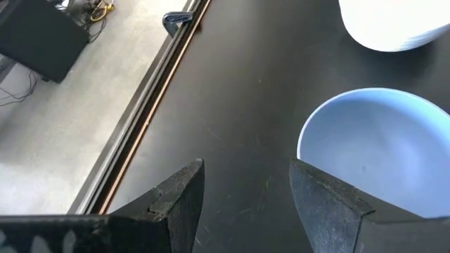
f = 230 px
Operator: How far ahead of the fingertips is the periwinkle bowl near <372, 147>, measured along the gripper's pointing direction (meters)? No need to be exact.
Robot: 0.16 m.
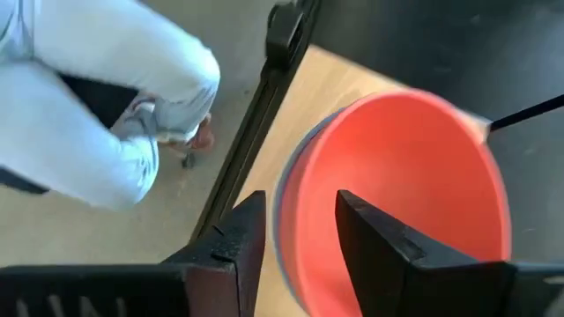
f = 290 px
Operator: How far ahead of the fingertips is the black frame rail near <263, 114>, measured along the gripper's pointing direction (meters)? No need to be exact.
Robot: 0.22 m.
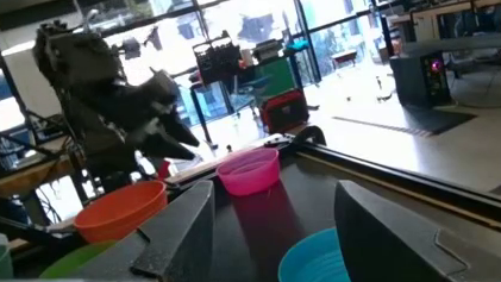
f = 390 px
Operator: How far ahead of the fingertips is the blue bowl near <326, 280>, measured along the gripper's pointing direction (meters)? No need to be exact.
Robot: 0.21 m.
